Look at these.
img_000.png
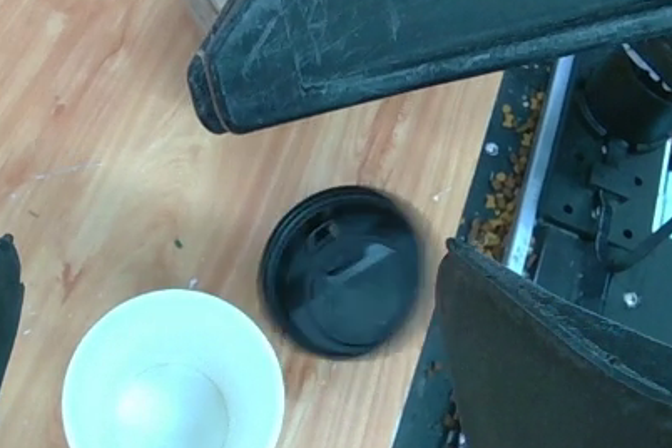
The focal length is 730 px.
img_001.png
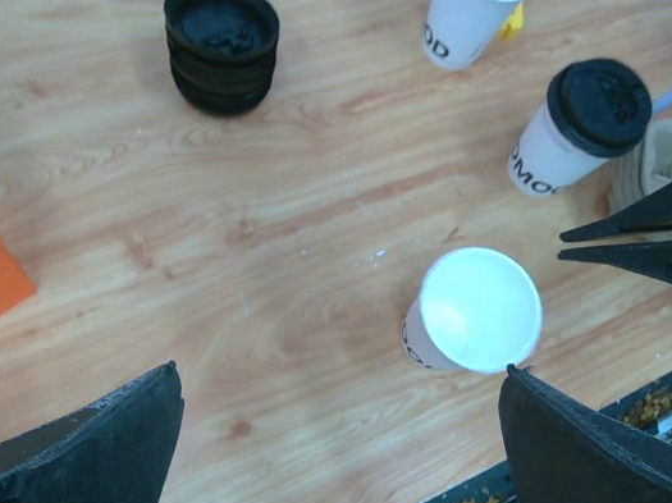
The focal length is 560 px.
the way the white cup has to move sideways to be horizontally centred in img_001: left.
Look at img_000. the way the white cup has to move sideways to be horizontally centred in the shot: right.
